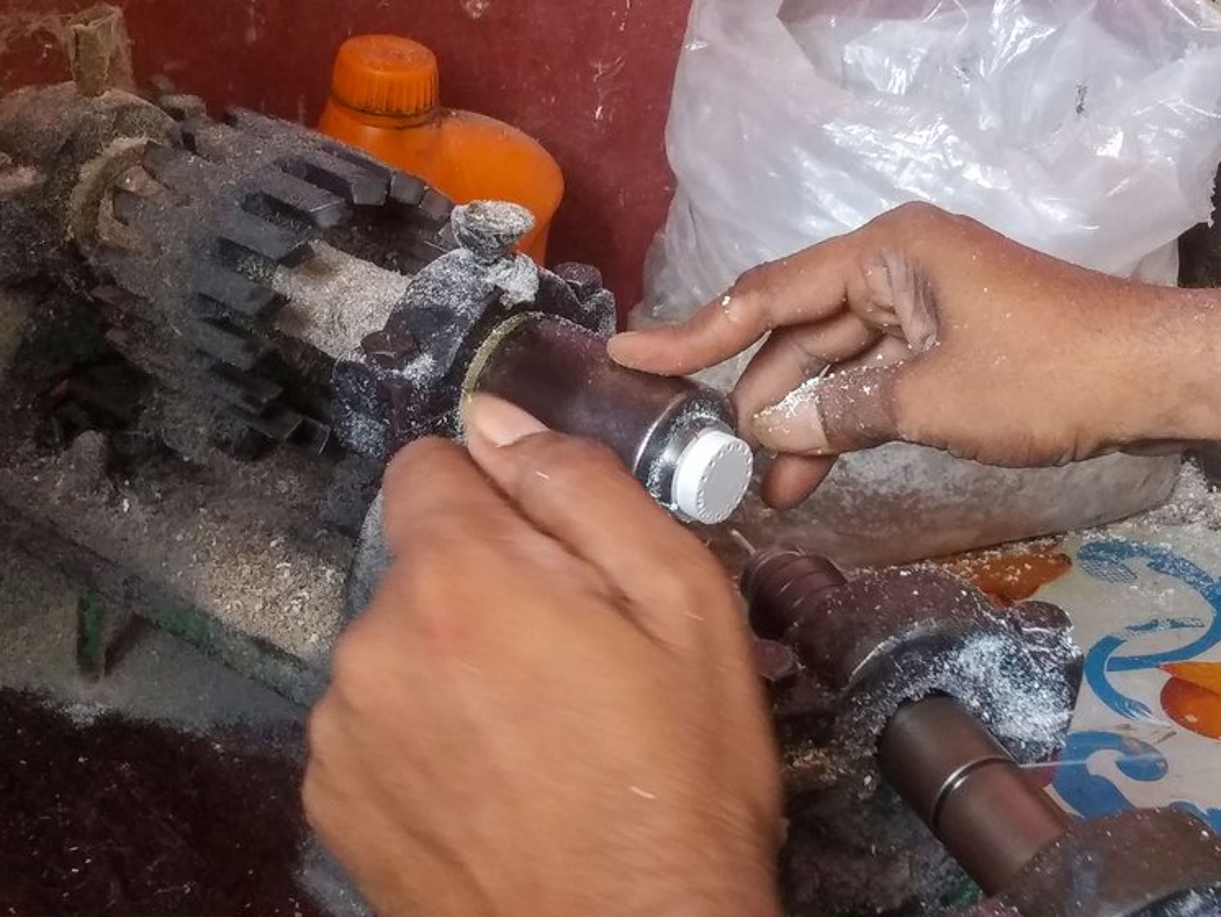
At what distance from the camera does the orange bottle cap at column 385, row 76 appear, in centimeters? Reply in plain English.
The camera is separated from the orange bottle cap at column 385, row 76 by 75.0 centimeters.
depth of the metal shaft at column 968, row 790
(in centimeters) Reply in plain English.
The camera is separated from the metal shaft at column 968, row 790 by 50.8 centimeters.
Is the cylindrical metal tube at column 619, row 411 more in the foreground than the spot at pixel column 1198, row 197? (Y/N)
Y
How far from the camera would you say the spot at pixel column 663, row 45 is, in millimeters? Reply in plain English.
Along the camera's viewing axis, the spot at pixel column 663, row 45 is 919 millimeters out.
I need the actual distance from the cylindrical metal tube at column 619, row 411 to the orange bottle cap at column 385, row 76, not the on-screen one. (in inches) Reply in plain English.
The Euclidean distance from the cylindrical metal tube at column 619, row 411 to the orange bottle cap at column 385, row 76 measures 11.3 inches.
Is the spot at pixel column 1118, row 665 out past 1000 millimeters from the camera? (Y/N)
N
